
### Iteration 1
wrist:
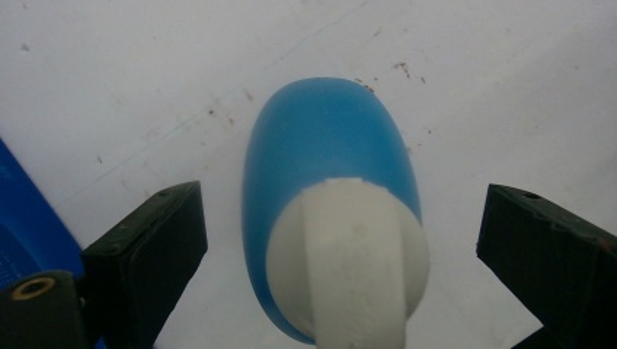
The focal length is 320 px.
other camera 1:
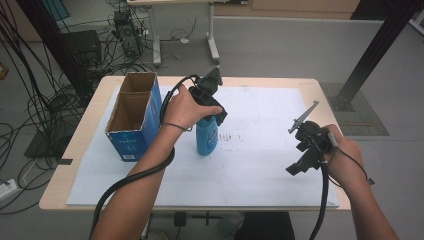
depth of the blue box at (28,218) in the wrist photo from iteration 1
21.6 centimetres

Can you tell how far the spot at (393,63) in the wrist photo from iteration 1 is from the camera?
24.9 centimetres


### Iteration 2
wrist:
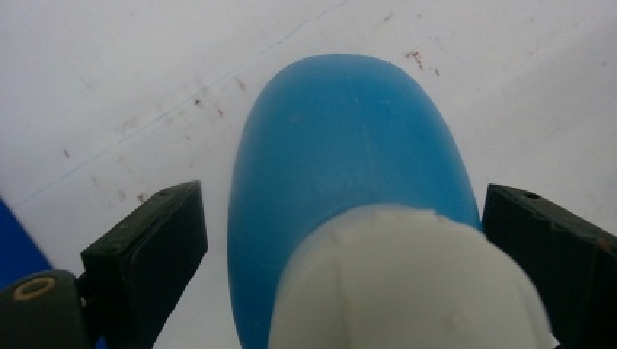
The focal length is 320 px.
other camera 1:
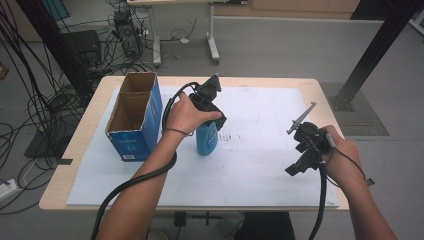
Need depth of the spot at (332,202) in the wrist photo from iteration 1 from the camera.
6.3 centimetres

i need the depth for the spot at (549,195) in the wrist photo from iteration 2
23.3 centimetres


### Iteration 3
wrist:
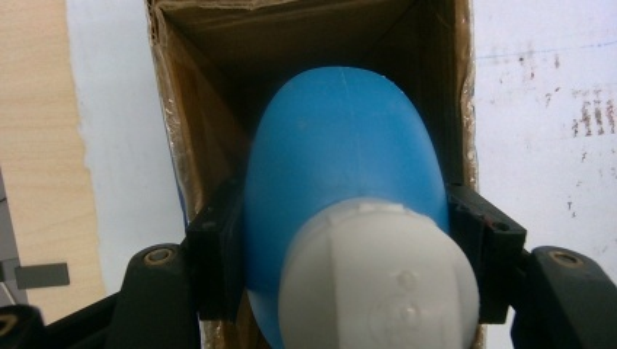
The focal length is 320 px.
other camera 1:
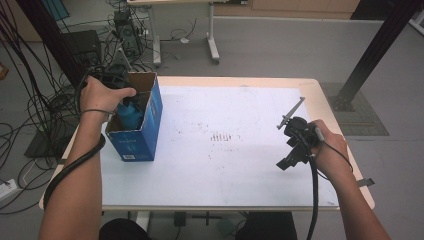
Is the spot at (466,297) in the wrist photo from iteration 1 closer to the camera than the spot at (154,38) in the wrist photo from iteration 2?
No

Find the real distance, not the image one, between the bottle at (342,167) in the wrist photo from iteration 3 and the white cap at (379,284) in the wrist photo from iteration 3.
3.0 centimetres

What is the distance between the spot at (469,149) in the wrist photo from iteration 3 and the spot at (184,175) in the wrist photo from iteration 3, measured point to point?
9.4 centimetres

